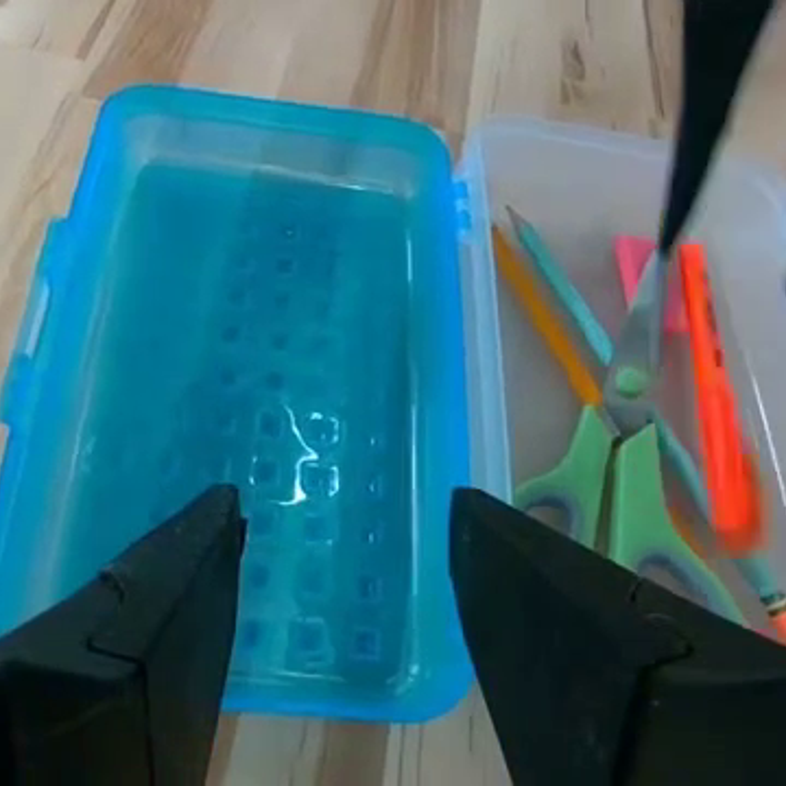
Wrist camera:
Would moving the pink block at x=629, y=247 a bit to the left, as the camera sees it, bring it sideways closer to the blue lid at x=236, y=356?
Yes.
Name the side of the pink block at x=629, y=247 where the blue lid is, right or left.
Left.
